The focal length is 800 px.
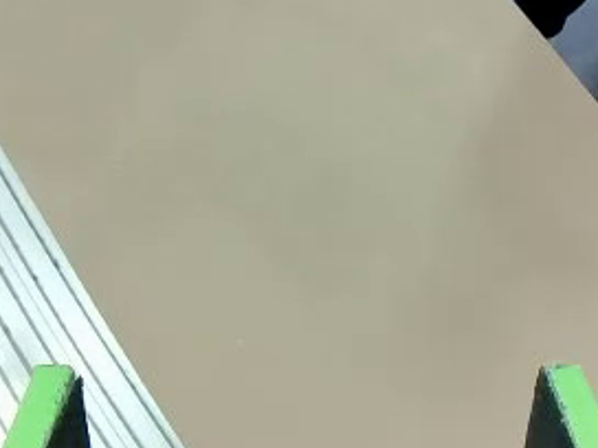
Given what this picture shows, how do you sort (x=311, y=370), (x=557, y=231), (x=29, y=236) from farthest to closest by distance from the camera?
(x=29, y=236)
(x=557, y=231)
(x=311, y=370)

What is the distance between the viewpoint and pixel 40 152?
79.4 centimetres

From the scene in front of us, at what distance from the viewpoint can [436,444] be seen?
2.463ft

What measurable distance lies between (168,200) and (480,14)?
16.92 inches

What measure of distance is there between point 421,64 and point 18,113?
444 mm

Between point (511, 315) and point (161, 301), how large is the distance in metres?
0.353

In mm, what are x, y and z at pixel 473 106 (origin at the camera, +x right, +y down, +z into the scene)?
(195, -130, 869)

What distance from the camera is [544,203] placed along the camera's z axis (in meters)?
0.843

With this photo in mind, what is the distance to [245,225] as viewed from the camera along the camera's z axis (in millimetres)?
796

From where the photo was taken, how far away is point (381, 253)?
2.637ft

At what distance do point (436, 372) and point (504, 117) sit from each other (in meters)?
0.297

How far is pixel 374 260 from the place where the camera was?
801 millimetres

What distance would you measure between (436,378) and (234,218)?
0.257 m

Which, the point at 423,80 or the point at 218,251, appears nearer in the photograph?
the point at 218,251

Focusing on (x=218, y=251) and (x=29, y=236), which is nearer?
(x=218, y=251)

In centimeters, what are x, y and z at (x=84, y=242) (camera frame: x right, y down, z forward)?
(-21.2, 2.0, 77.2)

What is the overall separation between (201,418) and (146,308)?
0.388 feet

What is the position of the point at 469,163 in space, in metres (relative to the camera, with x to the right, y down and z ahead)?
(0.184, -0.064, 0.846)

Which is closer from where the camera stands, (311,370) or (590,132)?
(311,370)

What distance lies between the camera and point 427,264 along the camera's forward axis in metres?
0.805

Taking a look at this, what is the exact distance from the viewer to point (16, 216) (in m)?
0.911

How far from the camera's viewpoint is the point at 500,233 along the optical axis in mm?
825

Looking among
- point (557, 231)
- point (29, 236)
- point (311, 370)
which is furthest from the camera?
point (29, 236)
